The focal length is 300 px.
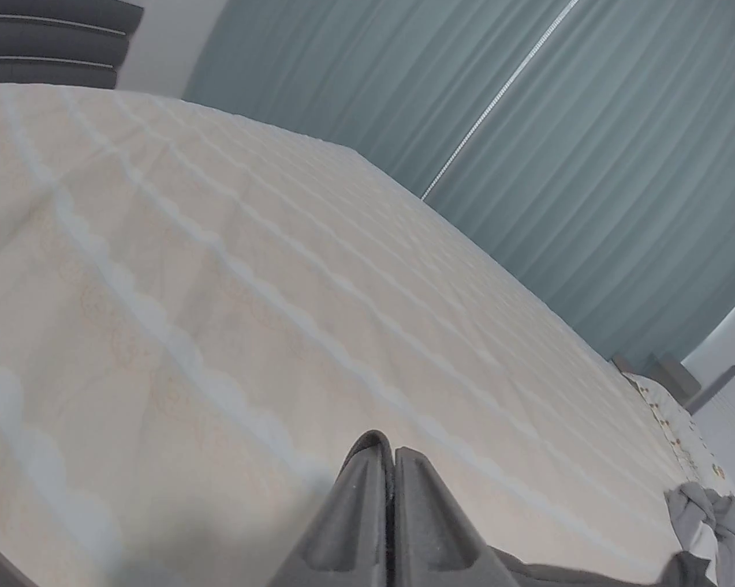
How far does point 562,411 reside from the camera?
0.324 metres

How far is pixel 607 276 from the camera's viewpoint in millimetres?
1160

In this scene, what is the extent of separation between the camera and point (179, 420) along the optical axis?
0.347 feet

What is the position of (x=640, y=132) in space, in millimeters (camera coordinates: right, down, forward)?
(1182, -724, 903)

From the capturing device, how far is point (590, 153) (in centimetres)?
102.1

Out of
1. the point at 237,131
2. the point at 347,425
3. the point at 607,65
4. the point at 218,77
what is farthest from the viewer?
the point at 218,77

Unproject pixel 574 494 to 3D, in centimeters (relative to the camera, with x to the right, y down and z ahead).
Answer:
(18.6, 18.4, 20.1)

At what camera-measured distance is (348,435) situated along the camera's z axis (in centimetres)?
14.7

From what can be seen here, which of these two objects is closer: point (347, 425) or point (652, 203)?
point (347, 425)

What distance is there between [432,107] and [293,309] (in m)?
1.334

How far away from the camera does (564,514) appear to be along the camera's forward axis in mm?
175

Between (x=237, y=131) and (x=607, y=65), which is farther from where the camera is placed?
(x=607, y=65)

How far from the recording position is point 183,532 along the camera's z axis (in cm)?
7.5

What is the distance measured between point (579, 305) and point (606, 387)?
78.8cm

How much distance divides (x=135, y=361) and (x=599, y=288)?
1618 mm

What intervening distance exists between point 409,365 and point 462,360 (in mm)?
82

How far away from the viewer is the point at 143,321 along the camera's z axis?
127mm

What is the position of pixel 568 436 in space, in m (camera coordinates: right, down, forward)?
(0.231, 0.166, 0.281)

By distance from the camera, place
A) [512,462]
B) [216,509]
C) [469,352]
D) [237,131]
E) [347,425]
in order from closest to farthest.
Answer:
1. [216,509]
2. [347,425]
3. [512,462]
4. [469,352]
5. [237,131]

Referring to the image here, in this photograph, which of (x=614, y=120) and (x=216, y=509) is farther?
(x=614, y=120)

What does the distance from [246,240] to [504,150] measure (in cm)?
128.7

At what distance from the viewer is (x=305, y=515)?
0.103 metres

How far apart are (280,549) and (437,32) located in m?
1.623
